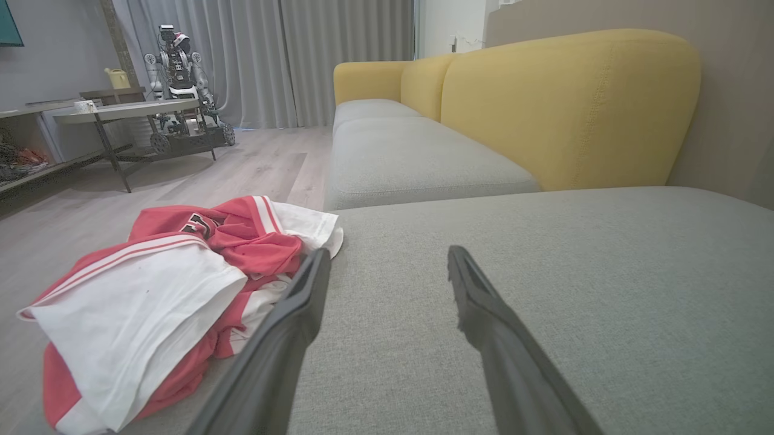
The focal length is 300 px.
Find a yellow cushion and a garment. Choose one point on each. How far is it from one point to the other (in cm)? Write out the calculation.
Yellow cushion: pixel (423, 71), depth ≈ 190.5 cm
Garment: pixel (170, 295), depth ≈ 22.3 cm
Gap in the image plane ≈ 103.9 cm
Depth gap = 190.5 - 22.3 = 168.2 cm
Total distance = √(gap in the image plane² + depth gap²) = √(103.9² + 168.2²) = 197.7 cm
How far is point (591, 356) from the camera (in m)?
0.238
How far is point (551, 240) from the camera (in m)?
0.385
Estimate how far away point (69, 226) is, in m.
1.314
